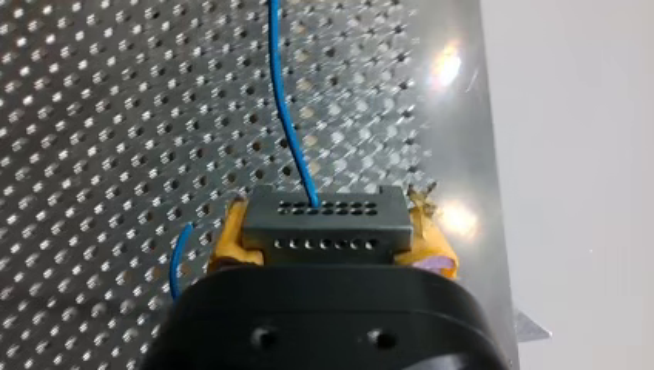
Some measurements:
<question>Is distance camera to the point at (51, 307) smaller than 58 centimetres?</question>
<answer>yes</answer>
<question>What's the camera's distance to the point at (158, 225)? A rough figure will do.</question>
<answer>34 centimetres</answer>
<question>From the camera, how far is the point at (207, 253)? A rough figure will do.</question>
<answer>35 centimetres</answer>
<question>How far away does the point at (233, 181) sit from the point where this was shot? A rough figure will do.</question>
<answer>35 centimetres</answer>
